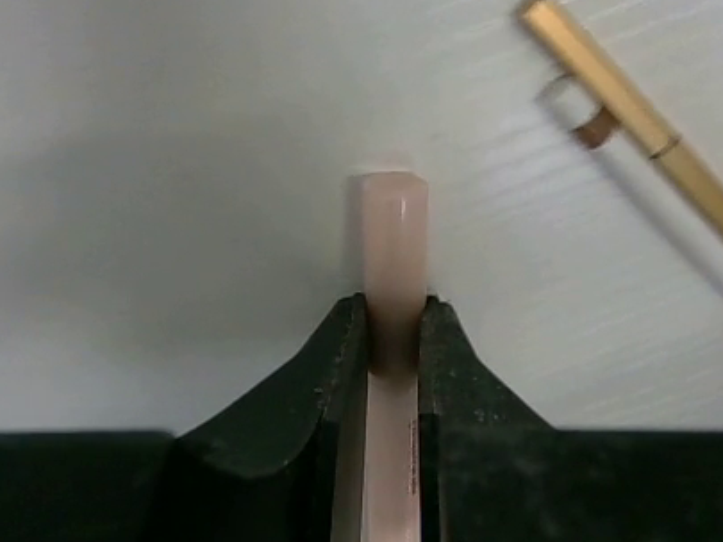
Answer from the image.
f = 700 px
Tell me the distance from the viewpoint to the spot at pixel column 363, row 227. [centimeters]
14.3
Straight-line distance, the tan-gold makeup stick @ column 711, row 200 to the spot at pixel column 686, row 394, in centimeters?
5.7
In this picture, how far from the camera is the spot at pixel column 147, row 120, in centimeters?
13.1
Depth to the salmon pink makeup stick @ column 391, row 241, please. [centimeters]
14.1
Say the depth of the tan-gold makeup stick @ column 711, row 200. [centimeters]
13.8
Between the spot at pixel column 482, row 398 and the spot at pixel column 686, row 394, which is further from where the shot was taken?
spot at pixel column 686, row 394
